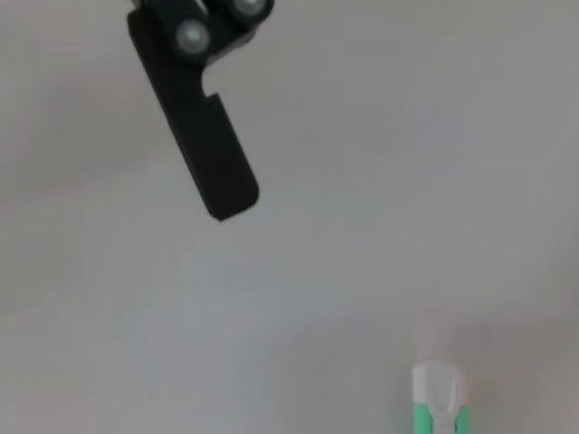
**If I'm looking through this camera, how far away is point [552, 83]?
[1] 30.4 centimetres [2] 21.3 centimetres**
[2] 21.3 centimetres

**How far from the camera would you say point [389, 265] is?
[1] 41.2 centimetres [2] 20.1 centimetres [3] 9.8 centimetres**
[2] 20.1 centimetres

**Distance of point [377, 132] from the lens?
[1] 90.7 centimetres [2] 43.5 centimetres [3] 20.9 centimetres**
[3] 20.9 centimetres

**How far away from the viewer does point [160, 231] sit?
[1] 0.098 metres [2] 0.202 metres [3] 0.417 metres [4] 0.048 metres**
[2] 0.202 metres

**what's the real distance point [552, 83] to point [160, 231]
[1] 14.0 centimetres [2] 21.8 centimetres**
[1] 14.0 centimetres

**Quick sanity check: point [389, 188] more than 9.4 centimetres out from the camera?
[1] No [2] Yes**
[2] Yes

